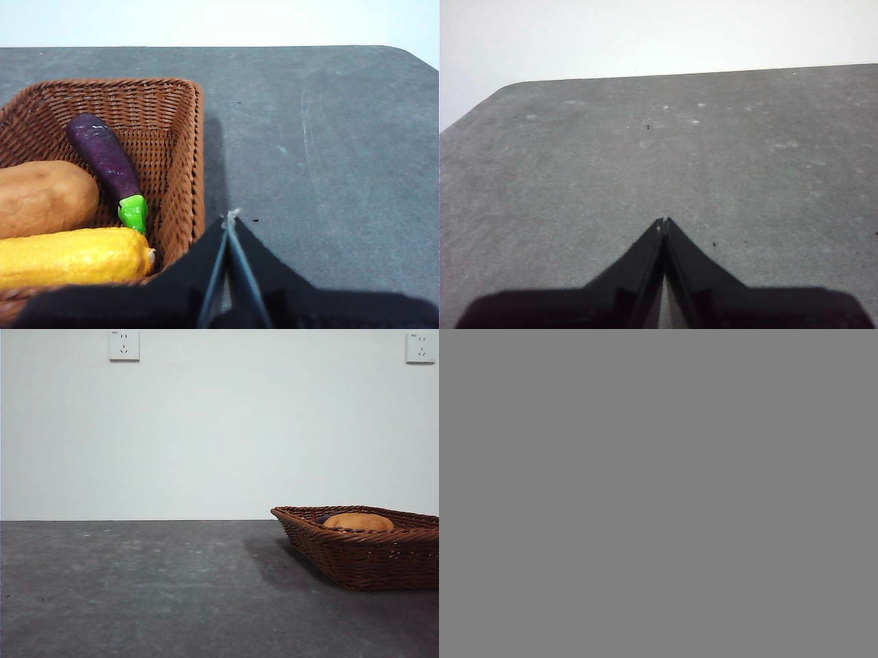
the basket at (187, 161) camera distance (mm) = 256
pixel (25, 10) depth value (mm) = 653
the dark-purple eggplant at (108, 163) depth (mm) = 285
pixel (423, 178) z-depth (mm) = 340
the yellow vegetable at (62, 258) vs pixel (407, 77) closest = yellow vegetable at (62, 258)
pixel (184, 96) vs the tan potato at (36, 198) farther = pixel (184, 96)
line length the tan potato at (36, 198) to the basket at (187, 161) (mm) = 103
3D distance between the dark-purple eggplant at (108, 163) and pixel (25, 10) (mm) = 549
